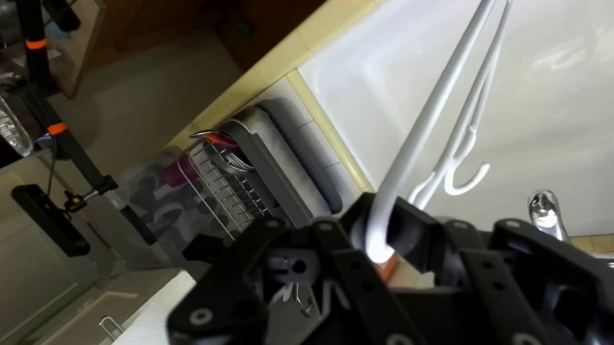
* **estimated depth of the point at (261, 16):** 1.843 m
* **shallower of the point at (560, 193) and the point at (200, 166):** the point at (560, 193)
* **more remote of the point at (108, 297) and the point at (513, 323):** the point at (108, 297)
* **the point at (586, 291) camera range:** 0.095 m
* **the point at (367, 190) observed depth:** 0.793 m
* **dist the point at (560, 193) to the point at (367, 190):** 0.372 m
